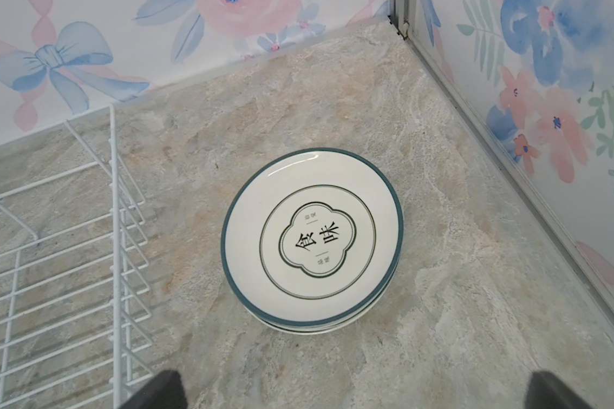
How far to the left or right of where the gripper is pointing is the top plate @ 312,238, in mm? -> Estimate: 40 mm to the left.
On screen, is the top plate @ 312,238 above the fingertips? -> Yes.
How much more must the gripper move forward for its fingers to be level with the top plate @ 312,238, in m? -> Roughly 0.242 m.
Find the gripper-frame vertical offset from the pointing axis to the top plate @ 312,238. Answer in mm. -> It's 124 mm down in the gripper's frame.
